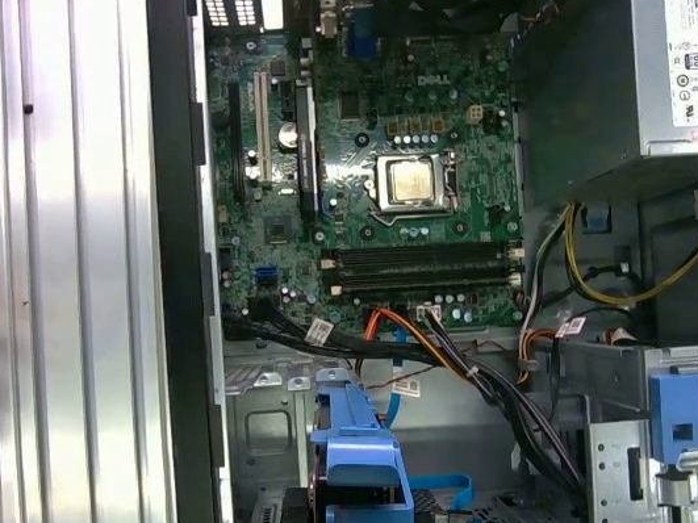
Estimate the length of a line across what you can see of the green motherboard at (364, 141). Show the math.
True span ≈ 21.3 cm
Endpoints: (362, 50), (369, 310)
Span in pixels = √((369 - 362)² + (310 - 50)²) = 260 px
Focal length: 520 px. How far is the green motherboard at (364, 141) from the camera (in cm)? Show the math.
Distance = focal length · true span / span in pixels = 520 · 21.3 / 260 = 42.6 cm
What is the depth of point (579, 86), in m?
0.346
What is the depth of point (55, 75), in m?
0.435
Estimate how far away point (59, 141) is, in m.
0.434
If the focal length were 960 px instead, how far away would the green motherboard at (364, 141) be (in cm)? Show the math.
Distance = focal length · true span / span in pixels = 960 · 21.3 / 260 = 78.6 cm
